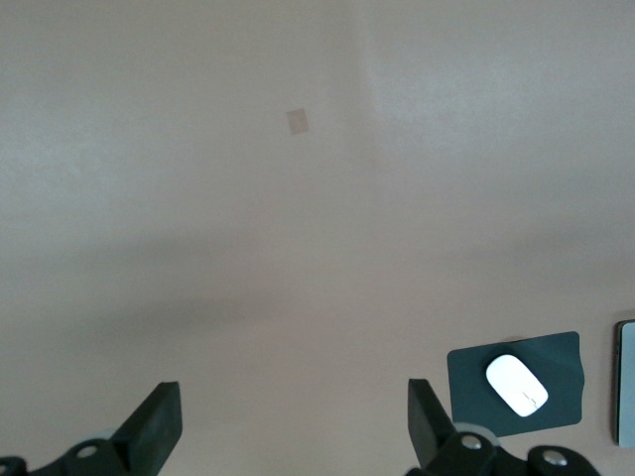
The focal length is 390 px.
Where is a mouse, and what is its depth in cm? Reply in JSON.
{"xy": [516, 383], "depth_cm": 56.6}
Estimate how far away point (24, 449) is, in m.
0.565
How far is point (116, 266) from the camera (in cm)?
52.2
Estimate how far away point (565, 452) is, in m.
0.095
